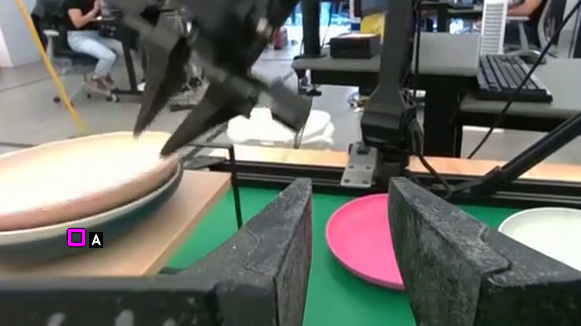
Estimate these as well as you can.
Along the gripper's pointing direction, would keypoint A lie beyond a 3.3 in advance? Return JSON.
{"estimate": true}

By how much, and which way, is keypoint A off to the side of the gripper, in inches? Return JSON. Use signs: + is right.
{"right_in": -6.9}

